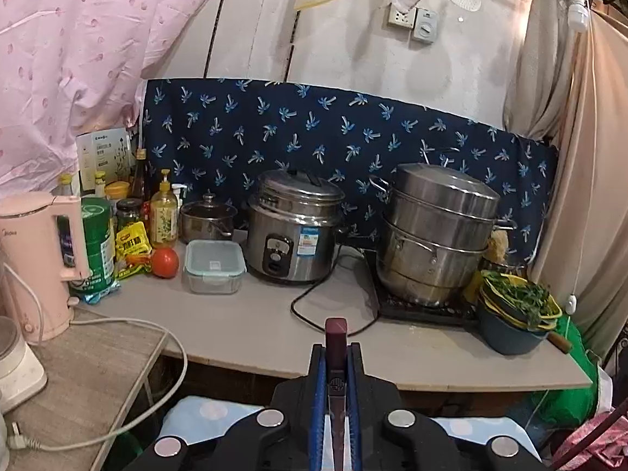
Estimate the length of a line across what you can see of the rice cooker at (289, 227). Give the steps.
Real span ≈ 22.1 cm
Edge pixels: (249, 221), (335, 235)
Span in pixels = √((335 - 249)² + (235 - 221)²) = 87 px
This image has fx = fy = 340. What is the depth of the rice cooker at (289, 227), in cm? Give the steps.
Depth = focal length · real span / span in pixels = 340 · 22.1 / 87 = 86.4 cm
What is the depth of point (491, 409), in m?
0.843
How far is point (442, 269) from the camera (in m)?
0.760
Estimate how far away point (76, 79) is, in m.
0.546
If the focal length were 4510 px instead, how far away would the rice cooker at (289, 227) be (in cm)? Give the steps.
Depth = focal length · real span / span in pixels = 4510 · 22.1 / 87 = 1145.6 cm
